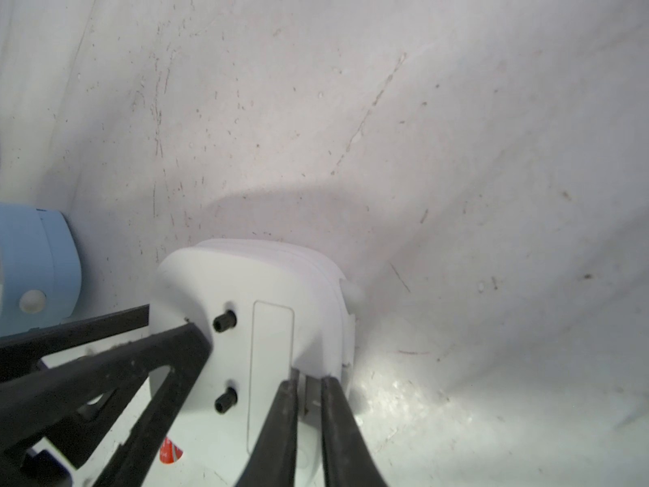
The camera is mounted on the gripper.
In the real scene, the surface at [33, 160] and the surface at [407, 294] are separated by 31 centimetres, point to point.
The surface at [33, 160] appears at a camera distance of 22 centimetres.
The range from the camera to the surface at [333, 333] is 10 centimetres.
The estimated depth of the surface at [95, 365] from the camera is 8 centimetres.
